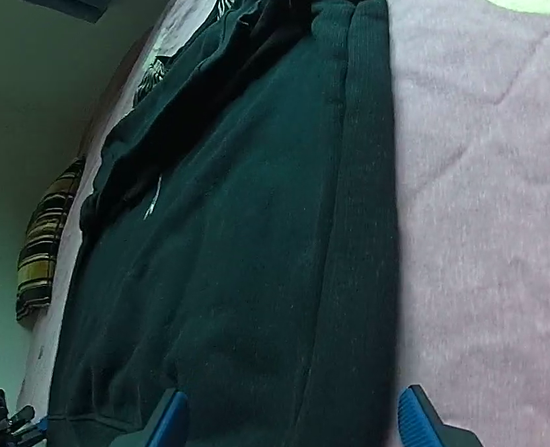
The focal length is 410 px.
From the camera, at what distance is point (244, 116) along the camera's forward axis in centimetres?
24.8

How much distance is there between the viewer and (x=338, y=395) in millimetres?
106

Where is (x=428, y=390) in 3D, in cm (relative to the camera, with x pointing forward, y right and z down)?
(9.7, 4.2, 4.4)

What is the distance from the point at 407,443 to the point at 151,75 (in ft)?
1.863

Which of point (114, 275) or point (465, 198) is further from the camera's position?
point (114, 275)

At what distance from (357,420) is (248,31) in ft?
0.869

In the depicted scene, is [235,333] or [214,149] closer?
[235,333]

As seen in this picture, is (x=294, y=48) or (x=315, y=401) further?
(x=294, y=48)

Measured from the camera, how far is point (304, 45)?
23.9 cm

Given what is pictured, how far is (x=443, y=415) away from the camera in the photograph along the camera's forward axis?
90 mm

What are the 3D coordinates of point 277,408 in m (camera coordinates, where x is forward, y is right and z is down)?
(0.123, 0.000, 0.060)

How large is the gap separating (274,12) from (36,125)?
4.618ft

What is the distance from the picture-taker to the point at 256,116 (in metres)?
0.240

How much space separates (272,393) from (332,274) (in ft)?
0.149

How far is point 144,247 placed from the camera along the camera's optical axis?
30.0 centimetres

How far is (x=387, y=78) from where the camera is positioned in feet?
0.524

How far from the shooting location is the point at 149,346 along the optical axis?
219 mm

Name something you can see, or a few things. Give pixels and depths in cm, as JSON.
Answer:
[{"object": "striped cloth", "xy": [43, 245], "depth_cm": 88.7}]
